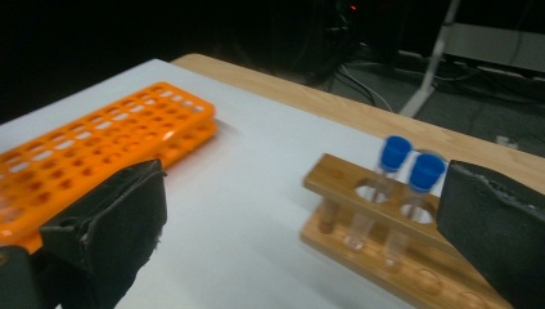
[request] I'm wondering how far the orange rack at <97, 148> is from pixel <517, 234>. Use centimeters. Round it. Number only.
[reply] 34
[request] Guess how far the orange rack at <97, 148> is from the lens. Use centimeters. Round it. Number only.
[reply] 30
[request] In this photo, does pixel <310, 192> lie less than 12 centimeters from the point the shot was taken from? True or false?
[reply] false
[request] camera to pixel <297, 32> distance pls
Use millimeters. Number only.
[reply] 1460
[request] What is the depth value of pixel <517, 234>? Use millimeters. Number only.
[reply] 62
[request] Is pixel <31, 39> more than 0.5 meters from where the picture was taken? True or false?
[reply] true
